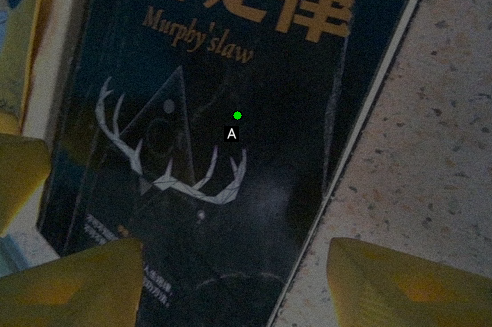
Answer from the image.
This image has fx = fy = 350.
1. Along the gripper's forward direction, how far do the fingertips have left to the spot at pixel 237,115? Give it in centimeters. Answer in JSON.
{"result_cm": 4.6}
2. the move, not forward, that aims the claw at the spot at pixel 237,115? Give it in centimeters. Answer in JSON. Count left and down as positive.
{"left_cm": -0.1, "down_cm": -2.1}
